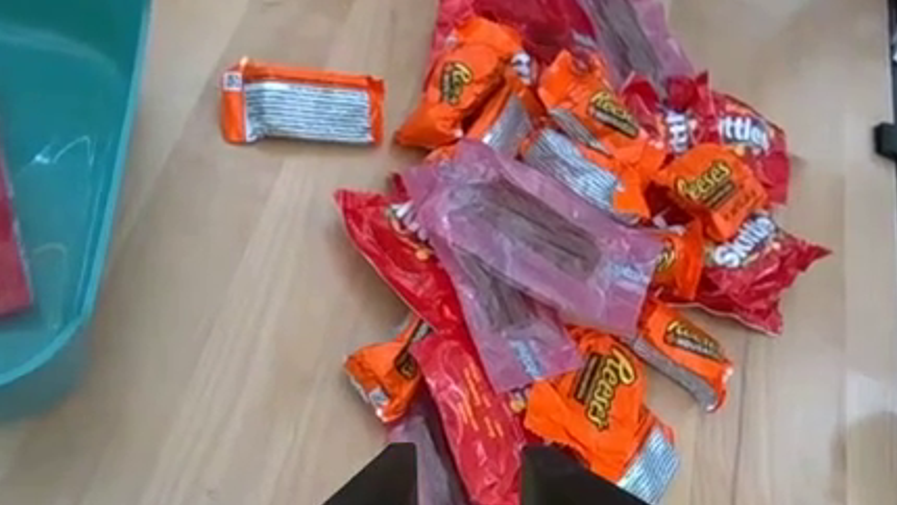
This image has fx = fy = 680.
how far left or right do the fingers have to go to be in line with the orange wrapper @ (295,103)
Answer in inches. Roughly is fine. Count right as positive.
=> -3
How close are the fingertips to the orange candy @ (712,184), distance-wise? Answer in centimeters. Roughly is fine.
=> 31
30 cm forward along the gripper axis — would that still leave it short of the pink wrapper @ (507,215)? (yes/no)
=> no
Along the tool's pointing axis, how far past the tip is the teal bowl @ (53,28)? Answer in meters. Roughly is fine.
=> 0.23
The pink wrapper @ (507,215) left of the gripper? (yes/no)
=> no
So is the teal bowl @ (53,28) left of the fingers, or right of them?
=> left
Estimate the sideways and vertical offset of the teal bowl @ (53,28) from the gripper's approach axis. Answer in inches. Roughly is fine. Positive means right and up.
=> -7, 4
